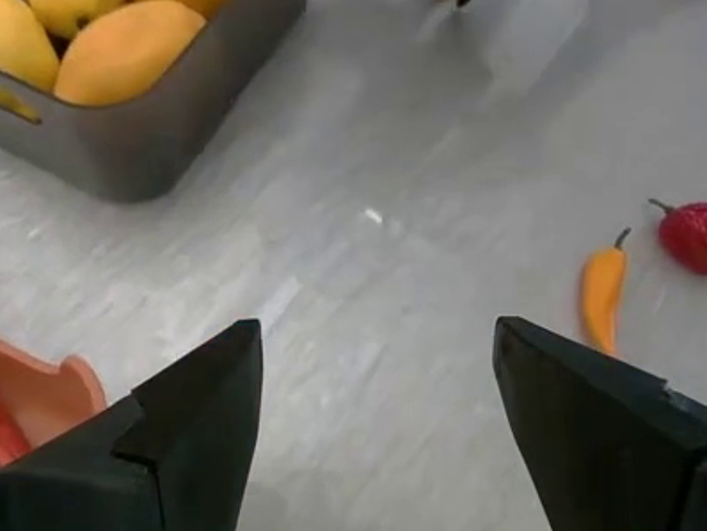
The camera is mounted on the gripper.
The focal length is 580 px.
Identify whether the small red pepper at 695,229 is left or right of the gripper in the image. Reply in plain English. I'd say right.
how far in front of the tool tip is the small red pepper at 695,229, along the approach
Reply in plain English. Estimated 16.4 cm.
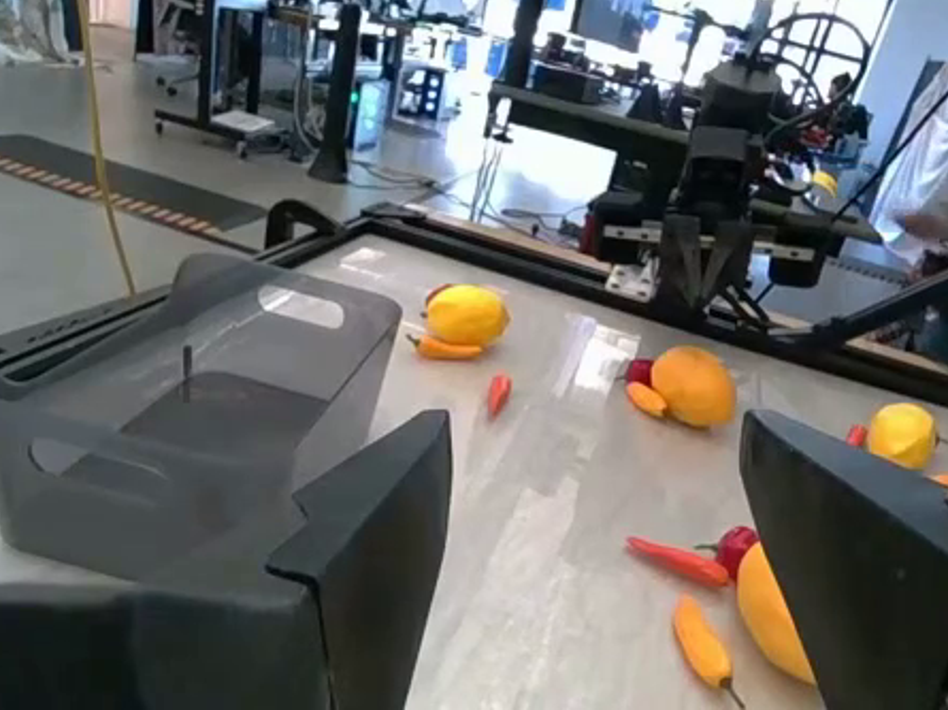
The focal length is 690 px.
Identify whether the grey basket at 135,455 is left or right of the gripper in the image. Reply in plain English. I'd say left.
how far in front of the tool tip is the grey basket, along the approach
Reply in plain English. Estimated 13.1 cm.
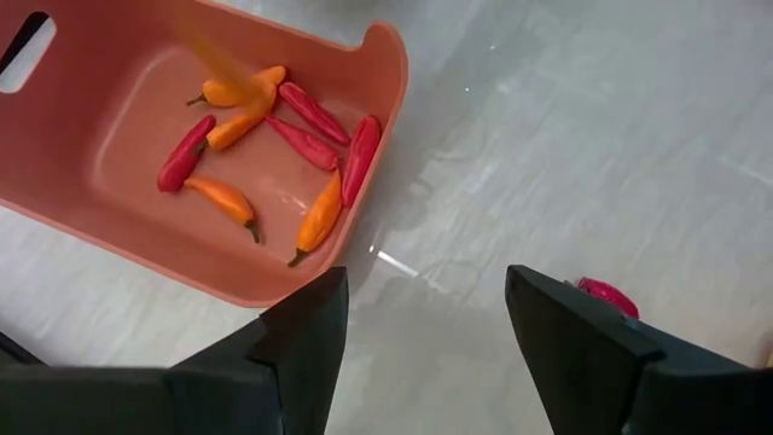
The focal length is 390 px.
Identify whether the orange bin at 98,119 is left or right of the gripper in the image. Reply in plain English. I'd say left.
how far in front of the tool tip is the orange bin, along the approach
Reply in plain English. Estimated 16.0 cm.
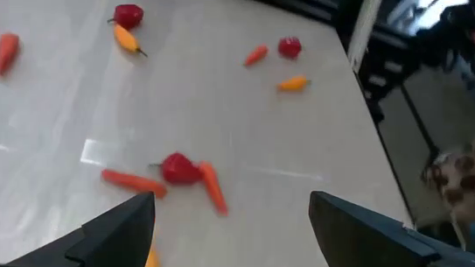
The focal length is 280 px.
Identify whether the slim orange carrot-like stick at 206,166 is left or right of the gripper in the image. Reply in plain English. I'd say left.
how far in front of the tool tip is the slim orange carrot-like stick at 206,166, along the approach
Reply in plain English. Estimated 16.4 cm.
